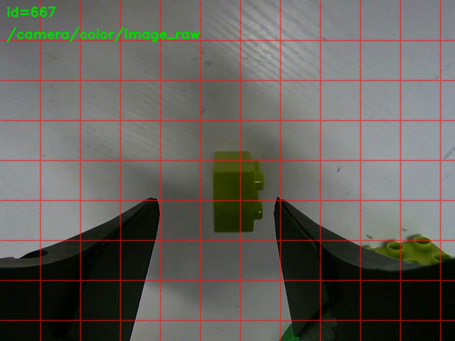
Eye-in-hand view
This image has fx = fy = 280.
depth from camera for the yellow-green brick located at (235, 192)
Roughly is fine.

5 in

